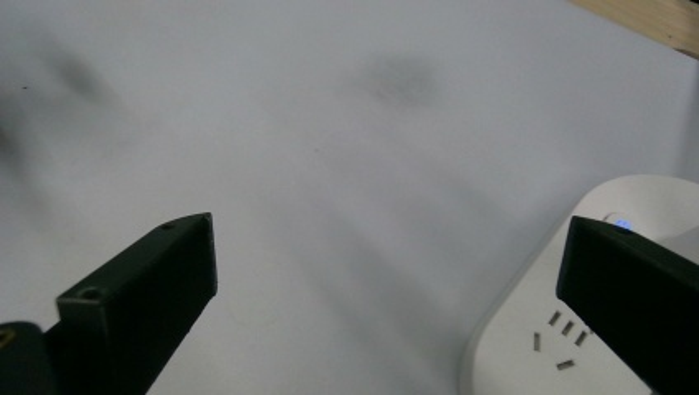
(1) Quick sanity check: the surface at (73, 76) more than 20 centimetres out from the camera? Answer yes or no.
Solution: yes
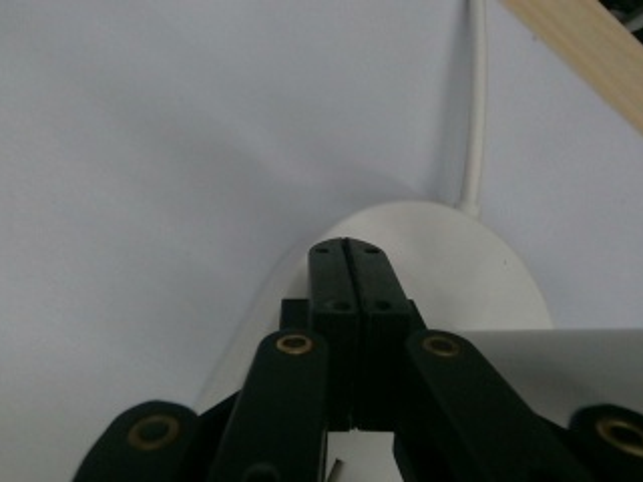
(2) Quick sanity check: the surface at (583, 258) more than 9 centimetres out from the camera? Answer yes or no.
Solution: yes
